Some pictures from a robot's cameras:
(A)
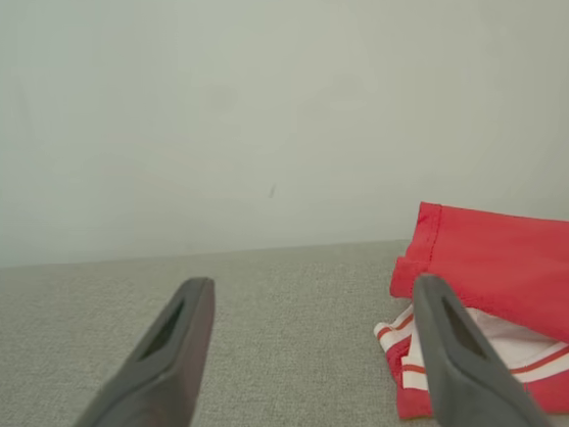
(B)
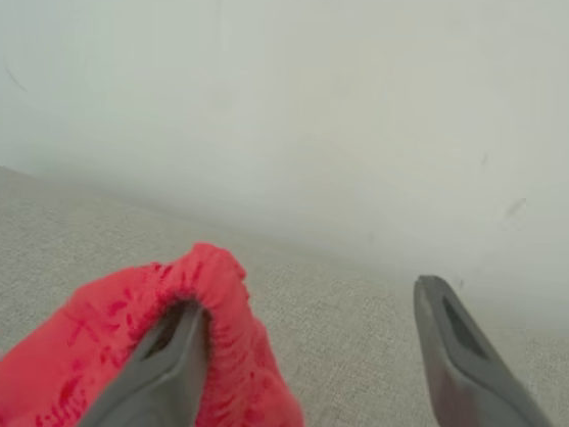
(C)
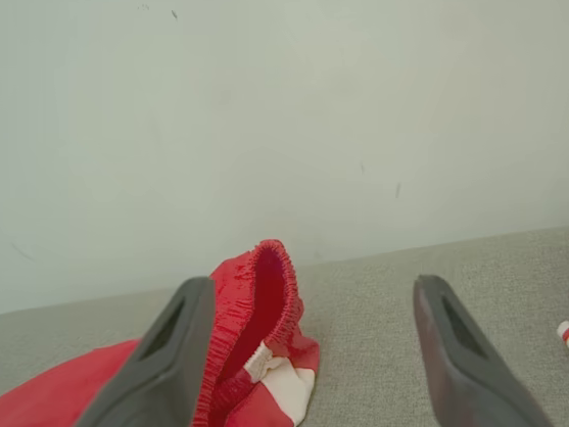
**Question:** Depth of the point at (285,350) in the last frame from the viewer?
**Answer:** The point at (285,350) in the last frame has a depth from the camera of 27.2 cm.

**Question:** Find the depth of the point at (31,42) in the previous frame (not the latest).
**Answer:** The estimated depth of the point at (31,42) in the previous frame (not the latest) from the camera is 53.5 cm.

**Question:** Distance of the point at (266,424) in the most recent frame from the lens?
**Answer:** The distance from the camera to the point at (266,424) in the most recent frame is 24.7 cm.

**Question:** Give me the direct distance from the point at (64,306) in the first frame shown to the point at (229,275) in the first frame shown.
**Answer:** The point at (64,306) in the first frame shown and the point at (229,275) in the first frame shown sit about 12.3 cm from each other.

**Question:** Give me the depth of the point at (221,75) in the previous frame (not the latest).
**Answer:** The depth of the point at (221,75) in the previous frame (not the latest) is 43.5 cm.

